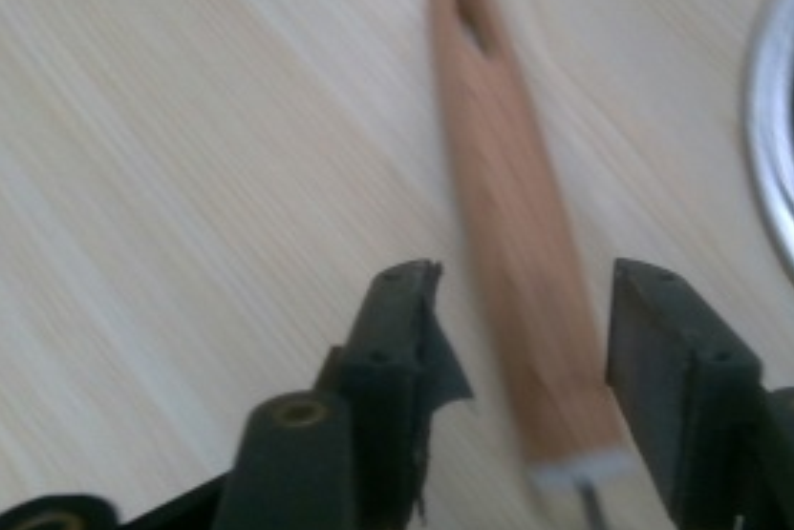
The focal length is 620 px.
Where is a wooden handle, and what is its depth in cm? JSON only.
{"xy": [511, 256], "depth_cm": 14.5}
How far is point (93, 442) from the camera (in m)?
0.145
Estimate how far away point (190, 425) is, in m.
0.145
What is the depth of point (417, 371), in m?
0.075
